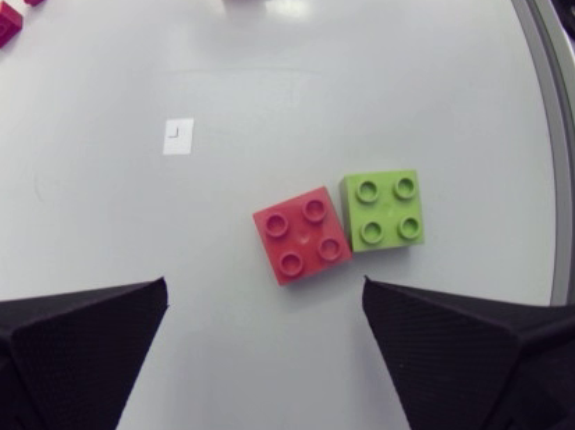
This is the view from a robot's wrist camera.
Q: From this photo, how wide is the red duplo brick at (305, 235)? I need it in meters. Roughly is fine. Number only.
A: 0.03
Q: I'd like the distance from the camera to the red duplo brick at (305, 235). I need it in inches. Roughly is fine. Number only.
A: 5
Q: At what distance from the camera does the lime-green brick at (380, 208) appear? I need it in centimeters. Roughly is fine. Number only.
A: 12
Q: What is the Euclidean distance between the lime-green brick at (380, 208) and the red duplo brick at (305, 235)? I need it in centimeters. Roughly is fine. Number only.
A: 3
